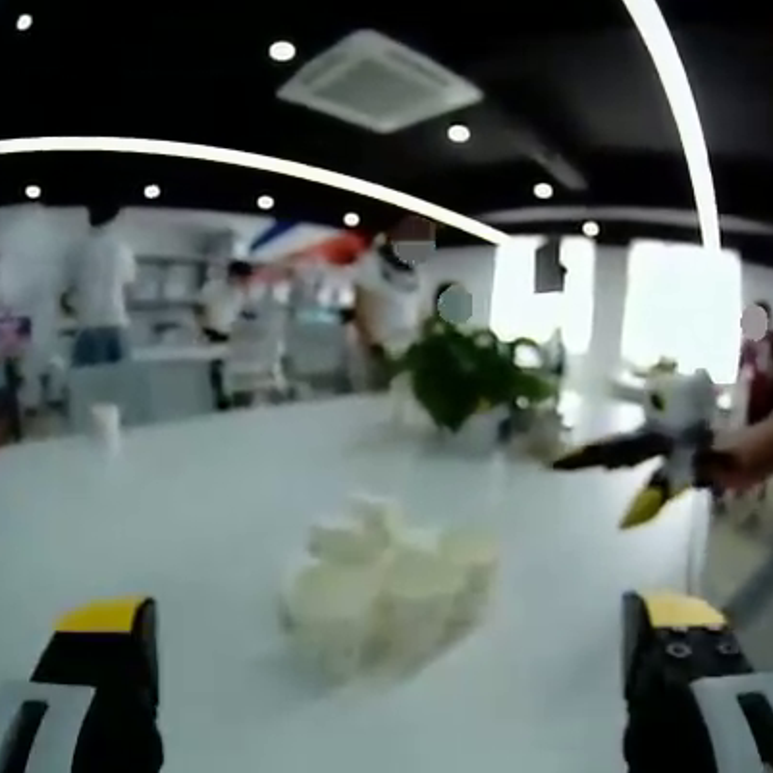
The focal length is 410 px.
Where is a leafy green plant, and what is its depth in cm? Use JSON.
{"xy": [463, 371], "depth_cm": 83.7}
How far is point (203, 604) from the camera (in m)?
0.372
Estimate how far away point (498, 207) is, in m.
4.893
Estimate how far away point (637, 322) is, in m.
4.553
